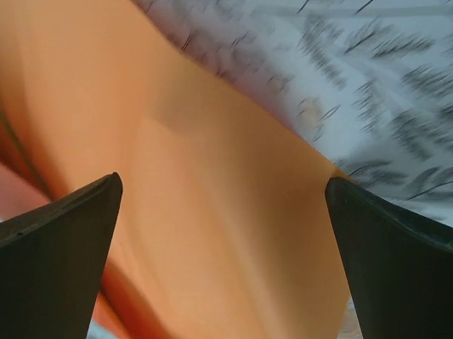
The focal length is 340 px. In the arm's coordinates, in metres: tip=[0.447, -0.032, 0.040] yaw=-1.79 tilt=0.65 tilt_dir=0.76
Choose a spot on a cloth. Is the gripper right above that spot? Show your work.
Cloth: pixel (362, 38)
Going straight down, the gripper lands at: (248, 158)
Gap right in the picture ≈ 0.042 m
Gap up in the picture ≈ 0.065 m
Picture right, in the arm's axes = (cos(yaw), sin(yaw)) = (cos(-1.79), sin(-1.79)) = (-0.217, -0.976)
Picture up, in the arm's axes = (-sin(yaw), cos(yaw)) = (0.976, -0.217)
Move = gap right * picture right + gap up * picture up = 0.042 * (-0.217, -0.976) + 0.065 * (0.976, -0.217) = (0.054, -0.055) m
Goal = tip + move = (0.447, -0.032) + (0.054, -0.055) = (0.501, -0.087) m
Distance to move = sqrt(0.054^2 + (-0.055)^2) = 0.077 m
Lined up (within 0.02 m)? 0.077 >= 0.02, so no
